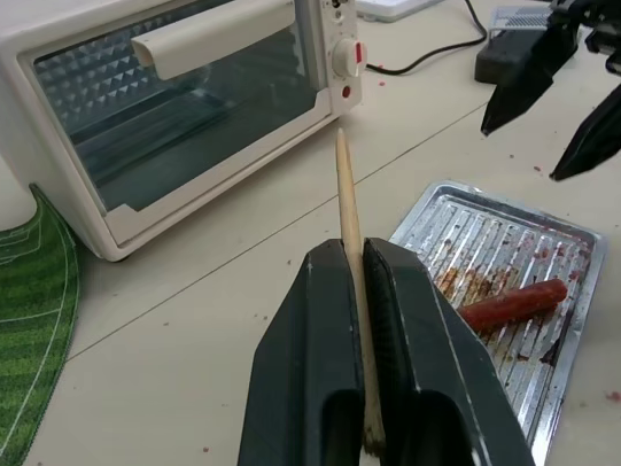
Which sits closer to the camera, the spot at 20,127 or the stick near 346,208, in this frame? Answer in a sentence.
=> Of the spot at 20,127 and the stick near 346,208, the camera is closer to the stick near 346,208.
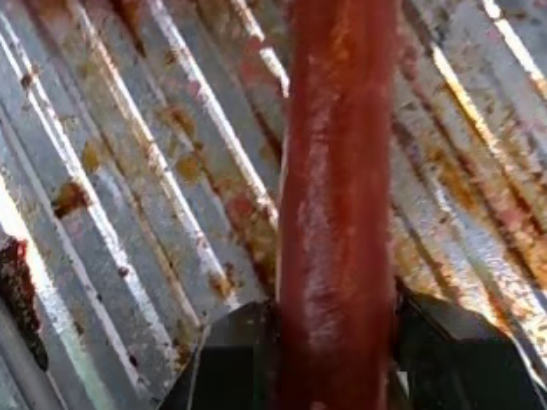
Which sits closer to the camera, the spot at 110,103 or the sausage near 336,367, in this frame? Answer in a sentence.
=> Of the spot at 110,103 and the sausage near 336,367, the camera is closer to the sausage near 336,367.
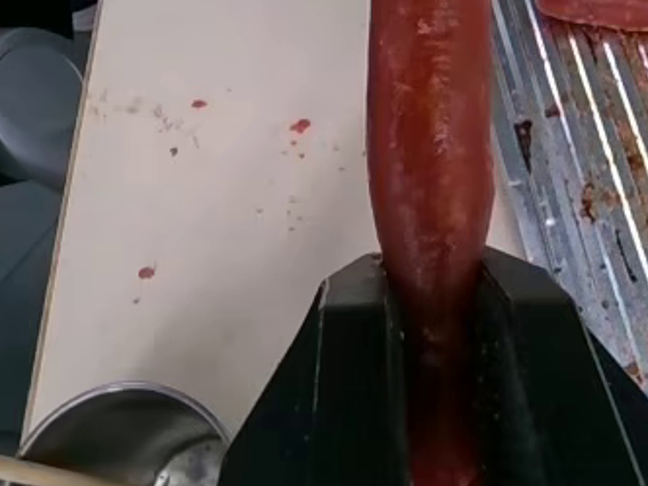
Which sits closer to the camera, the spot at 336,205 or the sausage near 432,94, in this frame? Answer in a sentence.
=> Of the spot at 336,205 and the sausage near 432,94, the camera is closer to the sausage near 432,94.
